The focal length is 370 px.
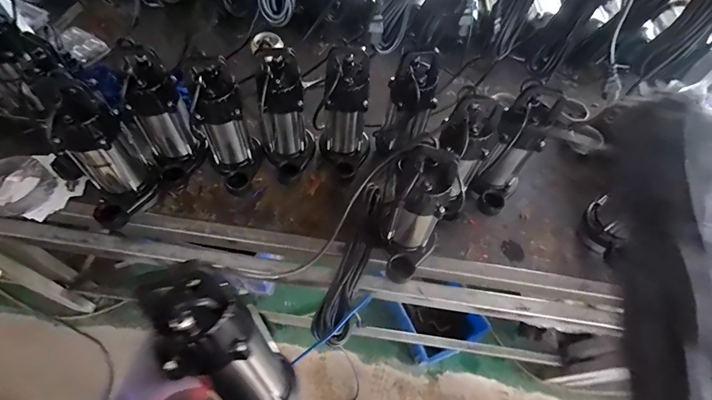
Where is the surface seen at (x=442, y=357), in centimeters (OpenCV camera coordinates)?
(33.7, 61.0, 143.3)

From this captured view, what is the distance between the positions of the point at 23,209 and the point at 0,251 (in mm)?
485

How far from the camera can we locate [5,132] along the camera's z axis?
0.823m

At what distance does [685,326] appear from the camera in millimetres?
236

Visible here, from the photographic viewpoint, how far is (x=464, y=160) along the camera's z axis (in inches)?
29.33

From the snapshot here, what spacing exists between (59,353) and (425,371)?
155.2 centimetres

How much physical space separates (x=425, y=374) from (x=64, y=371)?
5.072ft

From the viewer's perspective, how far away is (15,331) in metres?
1.481

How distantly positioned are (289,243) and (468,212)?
42.7 cm

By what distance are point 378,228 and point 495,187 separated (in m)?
0.295

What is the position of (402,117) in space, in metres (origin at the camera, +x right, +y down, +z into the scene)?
(0.100, -0.176, 0.793)

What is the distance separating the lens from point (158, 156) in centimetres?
83.2

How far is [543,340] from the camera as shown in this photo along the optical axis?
1.521 m

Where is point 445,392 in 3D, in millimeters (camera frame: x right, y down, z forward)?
(339, 728, 1402)

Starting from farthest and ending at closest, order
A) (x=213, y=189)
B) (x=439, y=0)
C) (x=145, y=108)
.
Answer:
(x=213, y=189), (x=145, y=108), (x=439, y=0)

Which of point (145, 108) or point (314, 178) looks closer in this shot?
point (145, 108)

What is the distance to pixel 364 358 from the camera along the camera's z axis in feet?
4.722

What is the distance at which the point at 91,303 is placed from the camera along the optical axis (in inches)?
54.06

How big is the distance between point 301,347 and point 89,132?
1.031 m

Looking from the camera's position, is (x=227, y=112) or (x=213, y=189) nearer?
(x=227, y=112)

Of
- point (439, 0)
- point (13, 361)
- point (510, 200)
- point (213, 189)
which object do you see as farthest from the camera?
point (13, 361)

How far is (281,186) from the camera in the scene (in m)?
0.879

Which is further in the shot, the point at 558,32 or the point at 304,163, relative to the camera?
the point at 304,163
